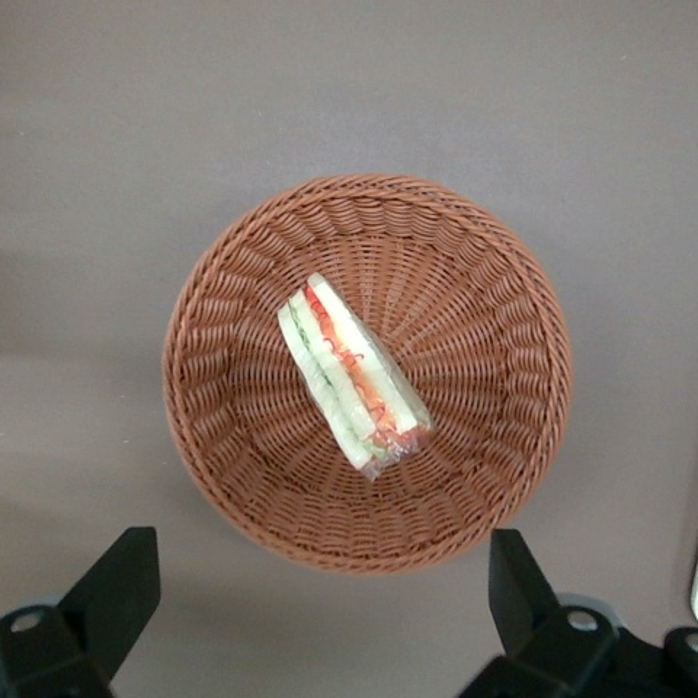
| gap fingertips the sandwich | 19.2 centimeters |
| lateral correction for the basket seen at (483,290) | 10.1 centimeters right |
| the basket depth along approach from the fingertips | 28.6 centimeters |
